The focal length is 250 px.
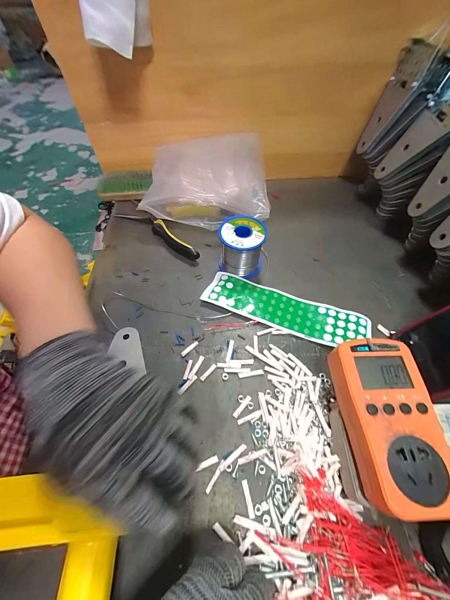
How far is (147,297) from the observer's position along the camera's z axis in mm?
352

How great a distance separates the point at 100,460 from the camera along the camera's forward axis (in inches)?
5.60

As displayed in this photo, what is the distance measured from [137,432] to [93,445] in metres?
0.025

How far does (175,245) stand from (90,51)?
261 millimetres

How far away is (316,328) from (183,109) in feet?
1.427

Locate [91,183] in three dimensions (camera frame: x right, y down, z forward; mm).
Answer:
(-1072, -937, 1986)

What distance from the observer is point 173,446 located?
16.7 cm

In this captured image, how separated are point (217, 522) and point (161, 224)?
0.387 meters

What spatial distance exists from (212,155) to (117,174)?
19.2 cm

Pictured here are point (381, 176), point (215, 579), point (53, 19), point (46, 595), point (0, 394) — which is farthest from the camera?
point (381, 176)

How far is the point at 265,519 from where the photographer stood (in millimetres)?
215

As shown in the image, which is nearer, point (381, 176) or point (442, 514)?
point (442, 514)

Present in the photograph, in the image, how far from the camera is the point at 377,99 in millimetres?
430

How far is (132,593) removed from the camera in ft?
0.631

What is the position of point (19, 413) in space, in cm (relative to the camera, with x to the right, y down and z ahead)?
(-22.8, 12.5, 27.4)

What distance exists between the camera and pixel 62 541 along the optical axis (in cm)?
16.9

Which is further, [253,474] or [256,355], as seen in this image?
[256,355]

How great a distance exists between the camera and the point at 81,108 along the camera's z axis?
0.407 meters

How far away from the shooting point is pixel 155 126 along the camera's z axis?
436 mm

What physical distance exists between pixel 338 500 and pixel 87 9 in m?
0.585

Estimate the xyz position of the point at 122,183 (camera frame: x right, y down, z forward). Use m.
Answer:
(-0.194, -0.221, 0.470)

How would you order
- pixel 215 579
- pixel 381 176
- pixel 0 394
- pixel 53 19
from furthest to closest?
pixel 381 176 → pixel 53 19 → pixel 0 394 → pixel 215 579

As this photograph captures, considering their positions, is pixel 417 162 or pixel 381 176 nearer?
pixel 417 162
